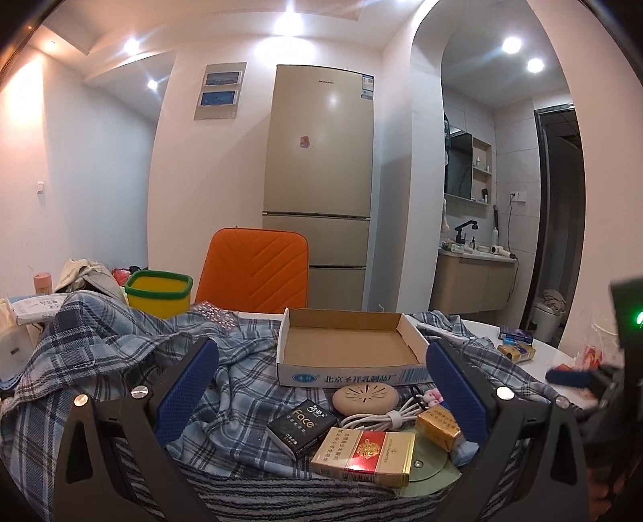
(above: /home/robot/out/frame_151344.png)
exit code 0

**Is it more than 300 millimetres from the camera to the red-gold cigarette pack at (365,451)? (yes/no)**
no

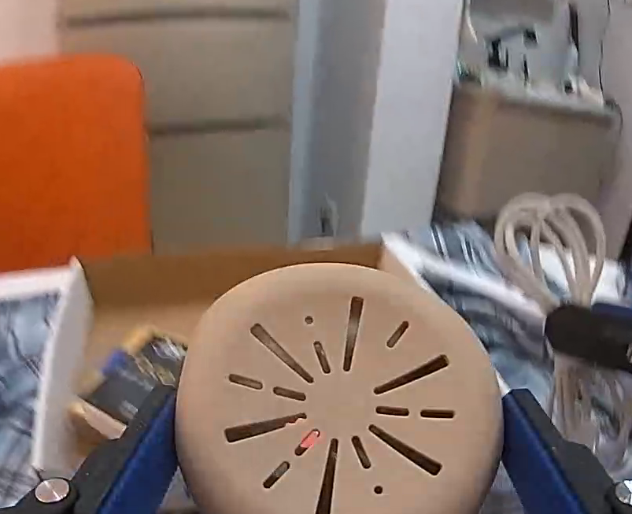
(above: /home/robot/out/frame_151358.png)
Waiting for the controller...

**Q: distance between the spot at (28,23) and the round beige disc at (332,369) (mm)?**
approx. 1538 millimetres

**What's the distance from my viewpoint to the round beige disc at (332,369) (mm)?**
approx. 120 millimetres

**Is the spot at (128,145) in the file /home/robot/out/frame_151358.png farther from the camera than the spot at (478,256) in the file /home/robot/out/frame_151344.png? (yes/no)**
no

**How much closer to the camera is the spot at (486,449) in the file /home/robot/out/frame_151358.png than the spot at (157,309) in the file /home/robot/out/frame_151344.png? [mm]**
269 millimetres

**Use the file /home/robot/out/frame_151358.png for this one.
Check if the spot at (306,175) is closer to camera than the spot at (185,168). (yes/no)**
no

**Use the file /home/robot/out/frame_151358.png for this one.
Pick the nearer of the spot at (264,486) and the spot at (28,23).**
the spot at (264,486)

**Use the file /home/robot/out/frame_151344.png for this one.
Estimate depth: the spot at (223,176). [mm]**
approx. 1518 millimetres

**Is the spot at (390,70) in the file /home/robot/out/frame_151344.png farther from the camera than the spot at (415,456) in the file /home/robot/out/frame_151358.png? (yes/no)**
yes

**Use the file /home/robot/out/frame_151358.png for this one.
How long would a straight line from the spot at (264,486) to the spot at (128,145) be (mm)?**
approx. 515 millimetres

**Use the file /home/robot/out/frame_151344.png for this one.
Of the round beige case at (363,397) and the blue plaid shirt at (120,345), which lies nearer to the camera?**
the blue plaid shirt

